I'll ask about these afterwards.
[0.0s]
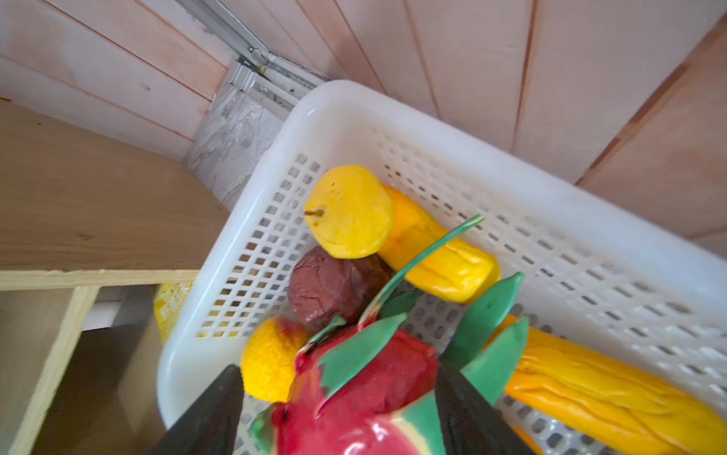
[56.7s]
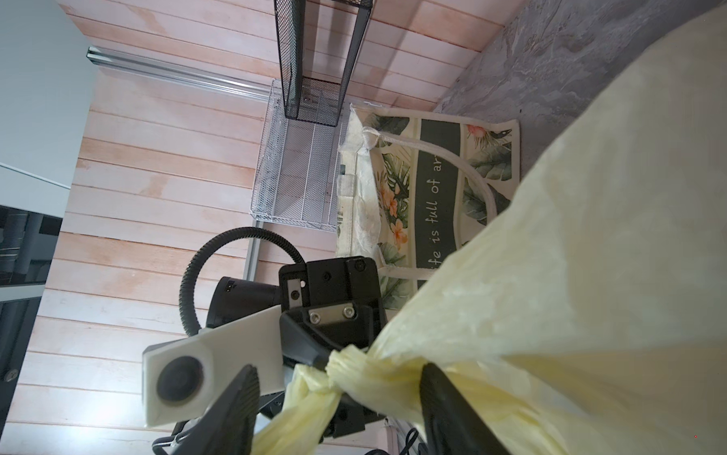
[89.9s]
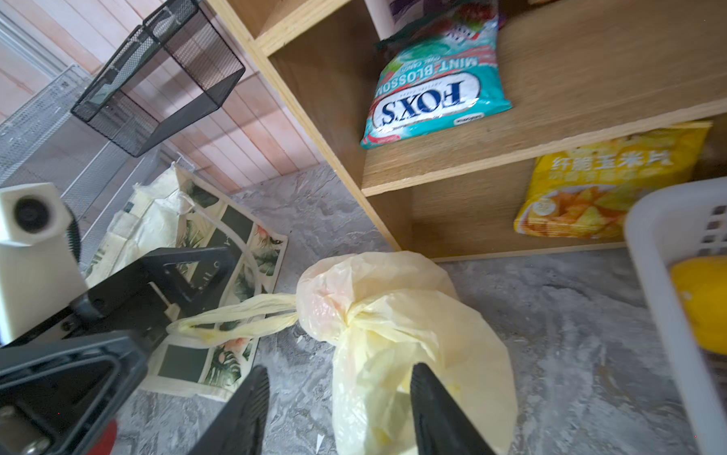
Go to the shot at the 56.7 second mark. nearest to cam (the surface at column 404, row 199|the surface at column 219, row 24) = surface at column 404, row 199
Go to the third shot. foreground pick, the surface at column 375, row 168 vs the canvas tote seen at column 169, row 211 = surface at column 375, row 168
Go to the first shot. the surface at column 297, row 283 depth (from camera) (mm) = 202
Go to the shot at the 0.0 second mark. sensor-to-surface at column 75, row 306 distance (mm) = 145
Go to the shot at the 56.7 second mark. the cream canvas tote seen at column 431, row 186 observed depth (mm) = 424
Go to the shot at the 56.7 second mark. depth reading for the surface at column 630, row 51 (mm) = 298
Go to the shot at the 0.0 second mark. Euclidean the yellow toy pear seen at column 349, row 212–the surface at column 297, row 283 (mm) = 78
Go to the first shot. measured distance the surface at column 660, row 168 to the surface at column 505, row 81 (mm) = 86
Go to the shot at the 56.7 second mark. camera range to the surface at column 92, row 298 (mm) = 639
